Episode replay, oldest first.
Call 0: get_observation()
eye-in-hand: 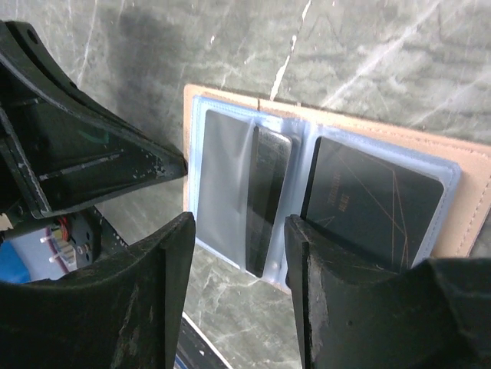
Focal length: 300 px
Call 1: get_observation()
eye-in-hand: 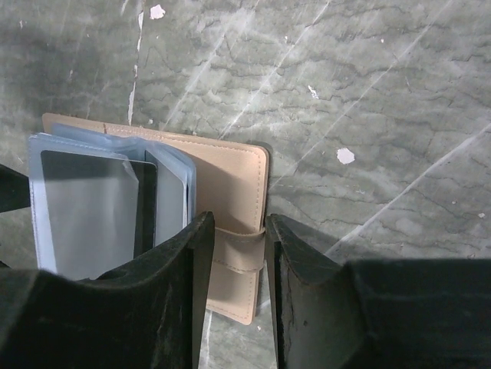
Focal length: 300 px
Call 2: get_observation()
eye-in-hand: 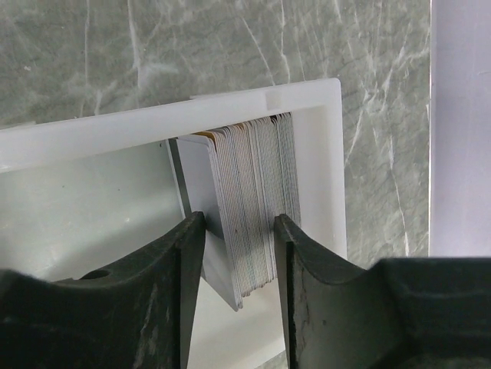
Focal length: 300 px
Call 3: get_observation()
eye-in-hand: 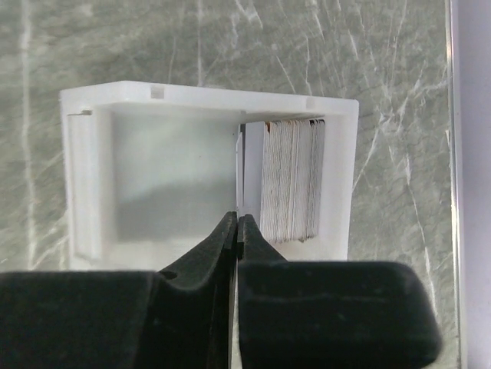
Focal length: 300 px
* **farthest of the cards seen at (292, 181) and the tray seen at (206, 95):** the cards
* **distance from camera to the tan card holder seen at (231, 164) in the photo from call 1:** 14.8 cm
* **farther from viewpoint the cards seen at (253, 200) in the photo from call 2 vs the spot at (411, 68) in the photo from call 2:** the spot at (411, 68) in the photo from call 2
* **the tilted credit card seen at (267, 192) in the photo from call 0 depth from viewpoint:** 15.4 cm
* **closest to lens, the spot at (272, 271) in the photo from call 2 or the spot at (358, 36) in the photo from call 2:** the spot at (272, 271) in the photo from call 2
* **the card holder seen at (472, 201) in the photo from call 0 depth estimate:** 10.8 cm
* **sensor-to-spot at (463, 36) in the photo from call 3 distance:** 32.6 cm
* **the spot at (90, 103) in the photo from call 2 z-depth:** 15.1 cm
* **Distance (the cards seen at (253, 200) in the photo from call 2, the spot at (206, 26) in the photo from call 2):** 10.4 cm
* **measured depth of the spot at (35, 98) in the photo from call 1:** 20.0 cm
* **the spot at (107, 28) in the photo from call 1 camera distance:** 15.9 cm
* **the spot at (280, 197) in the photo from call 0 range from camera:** 15.0 cm
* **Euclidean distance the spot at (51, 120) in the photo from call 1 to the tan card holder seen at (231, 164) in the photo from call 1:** 13.8 cm
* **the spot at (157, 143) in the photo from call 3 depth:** 23.2 cm
